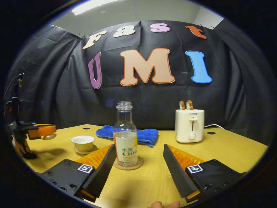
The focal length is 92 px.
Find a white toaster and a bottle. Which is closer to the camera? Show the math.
White toaster: pixel (190, 125), depth ≈ 34.7 cm
Bottle: pixel (125, 135), depth ≈ 20.3 cm
Comparison: 20.3 < 34.7
Closer to the camera: bottle
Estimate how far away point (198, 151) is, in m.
0.264
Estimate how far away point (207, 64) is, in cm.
49.5
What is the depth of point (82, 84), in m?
0.704
